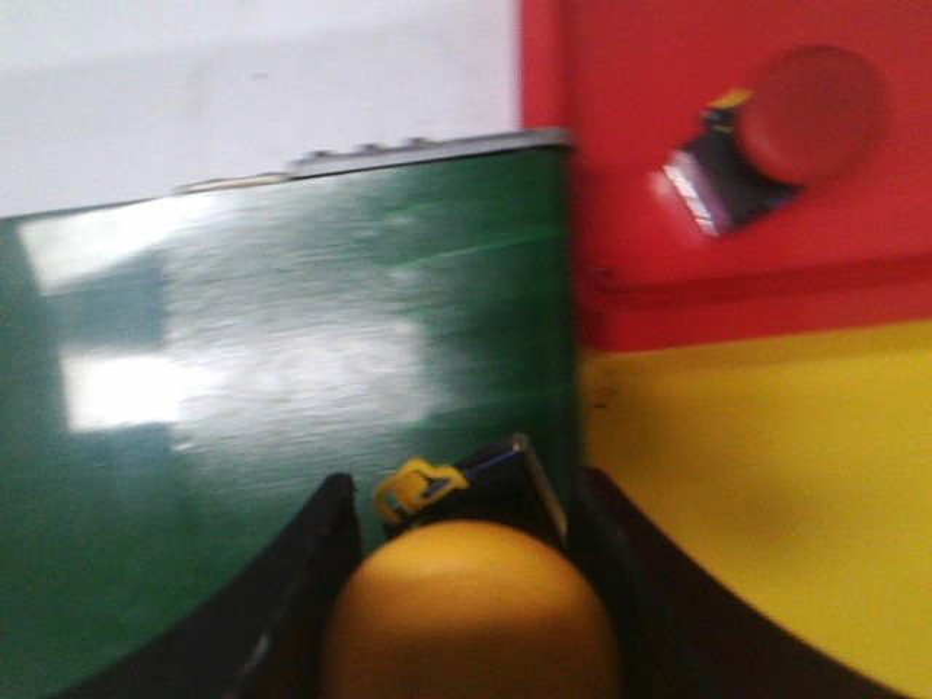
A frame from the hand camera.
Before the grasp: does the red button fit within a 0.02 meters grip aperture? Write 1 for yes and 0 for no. 0
